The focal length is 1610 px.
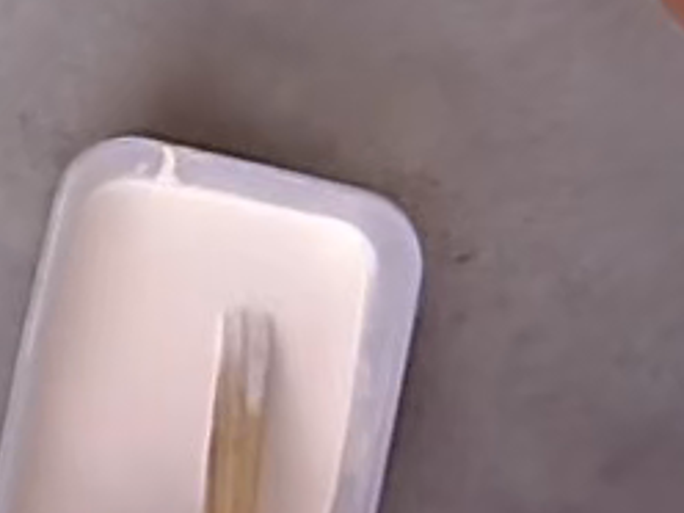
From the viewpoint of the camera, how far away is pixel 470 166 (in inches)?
26.75

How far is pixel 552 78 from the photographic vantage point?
67.5 centimetres

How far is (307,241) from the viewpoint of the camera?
0.648 metres

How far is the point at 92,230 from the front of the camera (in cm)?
64.3

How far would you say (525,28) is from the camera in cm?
67.2

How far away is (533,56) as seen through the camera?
674mm

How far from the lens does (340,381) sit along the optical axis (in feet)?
2.118

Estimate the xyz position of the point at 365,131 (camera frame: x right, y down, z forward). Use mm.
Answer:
(10, -52, 675)

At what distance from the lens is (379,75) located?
672 mm

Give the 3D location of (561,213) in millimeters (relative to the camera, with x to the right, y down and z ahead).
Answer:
(91, -18, 680)

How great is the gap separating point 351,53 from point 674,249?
15.6cm

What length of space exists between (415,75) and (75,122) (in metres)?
0.142

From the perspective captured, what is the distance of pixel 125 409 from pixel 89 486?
3.4 centimetres

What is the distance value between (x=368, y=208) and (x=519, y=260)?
4.47 inches

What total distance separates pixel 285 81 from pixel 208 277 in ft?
0.292

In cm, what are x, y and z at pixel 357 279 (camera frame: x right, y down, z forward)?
(0.6, 0.9, 64.7)

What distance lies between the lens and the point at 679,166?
0.675 m

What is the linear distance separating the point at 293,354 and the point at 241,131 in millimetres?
97
